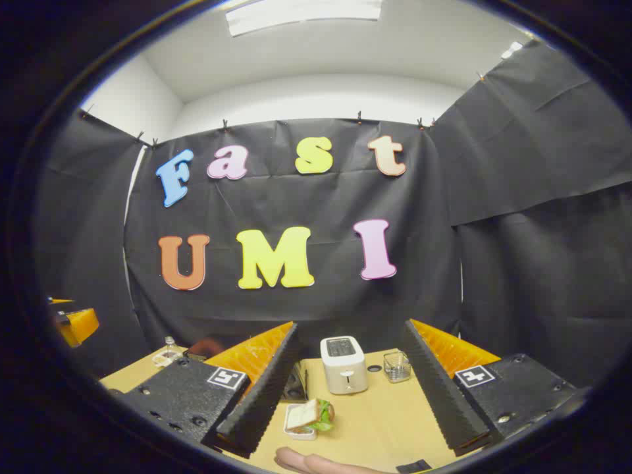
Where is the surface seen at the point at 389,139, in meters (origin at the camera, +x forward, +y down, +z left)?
(1.044, -0.646, -0.404)

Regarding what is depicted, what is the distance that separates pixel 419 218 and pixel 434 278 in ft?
1.171

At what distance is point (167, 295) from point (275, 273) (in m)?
0.588

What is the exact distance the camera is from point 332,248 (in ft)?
3.119

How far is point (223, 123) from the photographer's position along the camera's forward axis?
101.8 cm

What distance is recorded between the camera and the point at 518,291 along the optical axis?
1.558 ft

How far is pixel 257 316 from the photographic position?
88.7 centimetres

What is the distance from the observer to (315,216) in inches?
38.78

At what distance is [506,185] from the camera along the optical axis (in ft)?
1.747

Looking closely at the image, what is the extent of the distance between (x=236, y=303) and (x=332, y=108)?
4.661 feet

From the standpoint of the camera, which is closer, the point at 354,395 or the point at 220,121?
the point at 354,395

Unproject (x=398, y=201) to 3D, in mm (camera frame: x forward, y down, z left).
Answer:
(966, -203, -402)

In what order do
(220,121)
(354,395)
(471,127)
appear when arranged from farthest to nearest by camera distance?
(220,121), (471,127), (354,395)

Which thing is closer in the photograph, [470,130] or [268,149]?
[470,130]

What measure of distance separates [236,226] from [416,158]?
1.025 metres

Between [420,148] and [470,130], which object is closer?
[470,130]

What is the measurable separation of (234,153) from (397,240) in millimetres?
992

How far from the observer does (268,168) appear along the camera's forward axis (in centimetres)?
102.0

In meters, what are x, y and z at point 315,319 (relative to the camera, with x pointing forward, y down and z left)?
(0.890, 0.423, 0.013)

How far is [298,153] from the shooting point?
1.031 metres

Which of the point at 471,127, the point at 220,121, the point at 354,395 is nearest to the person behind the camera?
the point at 354,395

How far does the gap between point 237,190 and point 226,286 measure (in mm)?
528

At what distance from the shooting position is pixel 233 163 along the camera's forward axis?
0.998 metres
